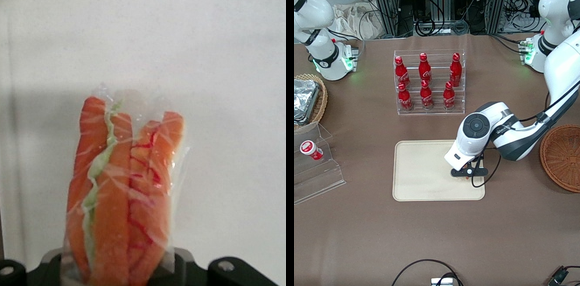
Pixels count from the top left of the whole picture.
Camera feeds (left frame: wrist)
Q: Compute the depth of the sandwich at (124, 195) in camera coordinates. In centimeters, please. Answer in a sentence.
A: The sandwich at (124, 195) sits 11.9 centimeters from the camera.
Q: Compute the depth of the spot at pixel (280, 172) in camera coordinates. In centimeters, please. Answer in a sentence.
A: The spot at pixel (280, 172) sits 25.4 centimeters from the camera.
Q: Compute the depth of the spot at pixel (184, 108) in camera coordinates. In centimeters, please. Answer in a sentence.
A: The spot at pixel (184, 108) sits 24.0 centimeters from the camera.
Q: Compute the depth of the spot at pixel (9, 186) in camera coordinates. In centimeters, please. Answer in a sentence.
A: The spot at pixel (9, 186) sits 24.9 centimeters from the camera.
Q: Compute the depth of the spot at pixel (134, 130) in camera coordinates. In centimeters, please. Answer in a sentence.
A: The spot at pixel (134, 130) sits 15.9 centimeters from the camera.
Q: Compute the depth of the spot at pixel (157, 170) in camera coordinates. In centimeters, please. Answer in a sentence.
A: The spot at pixel (157, 170) sits 13.2 centimeters from the camera.
